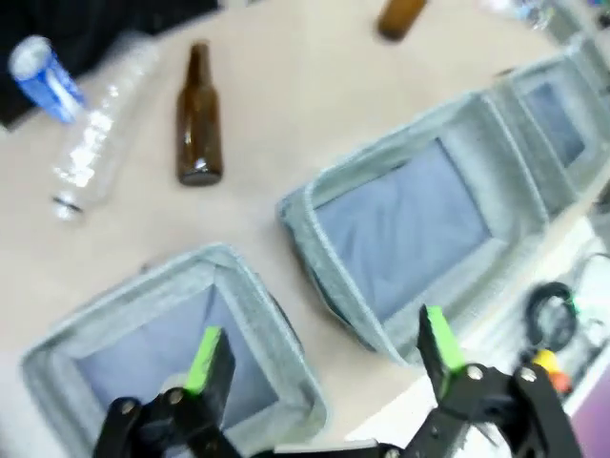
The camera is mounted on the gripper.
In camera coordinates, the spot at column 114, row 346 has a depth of 34 cm.
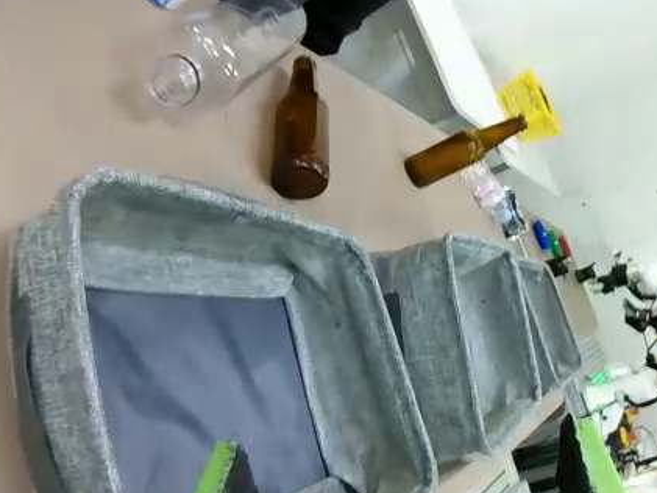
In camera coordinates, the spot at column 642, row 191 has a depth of 308 cm.
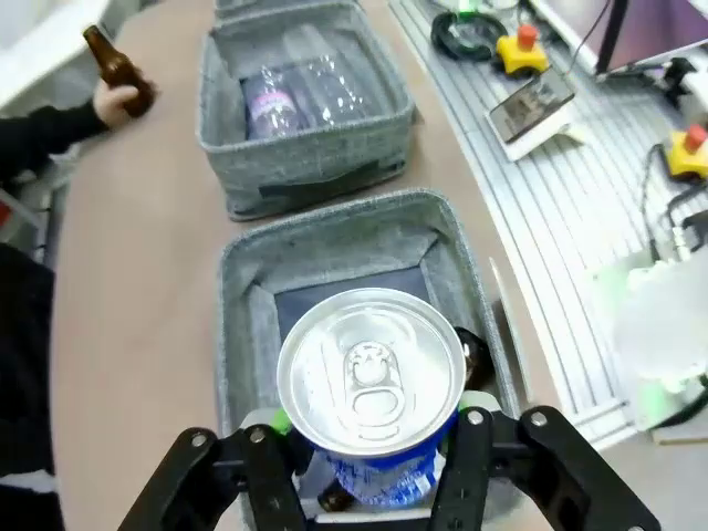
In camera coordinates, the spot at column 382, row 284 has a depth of 40 cm.
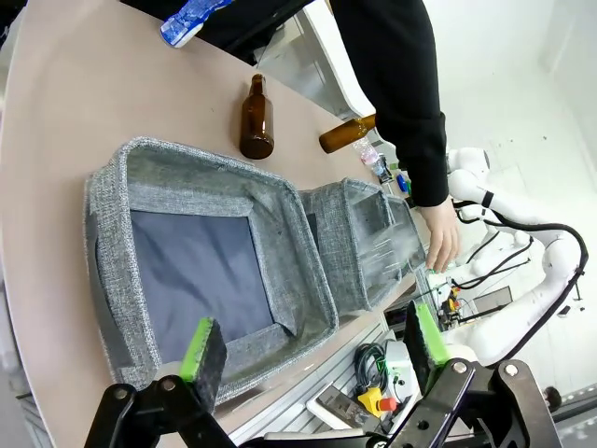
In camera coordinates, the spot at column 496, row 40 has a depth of 226 cm.
